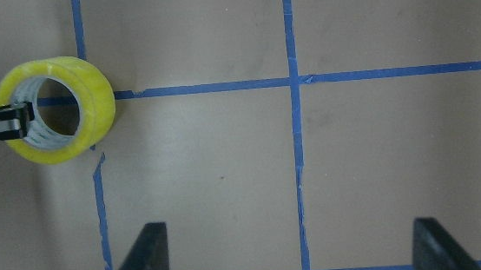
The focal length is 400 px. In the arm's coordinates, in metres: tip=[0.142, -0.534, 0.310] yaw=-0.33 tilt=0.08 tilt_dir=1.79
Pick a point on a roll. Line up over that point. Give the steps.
Roll: at (44, 146)
Spot straight below the gripper: (279, 120)
Gap right in the picture: about -0.255 m
Gap up in the picture: about -0.018 m
Picture right, in the arm's axes = (cos(yaw), sin(yaw)) = (cos(-0.33), sin(-0.33)) = (0.946, -0.324)
Picture up, in the arm's axes = (-sin(yaw), cos(yaw)) = (0.324, 0.946)
Move = gap right * picture right + gap up * picture up = -0.255 * (0.946, -0.324) + (-0.018) * (0.324, 0.946) = (-0.247, 0.066) m
New position = tip + move = (0.142, -0.534) + (-0.247, 0.066) = (-0.105, -0.468) m
Length of the move = sqrt((-0.247)^2 + 0.066^2) = 0.256 m
Lined up before moving (within 0.02 m)? 0.256 >= 0.02, so no
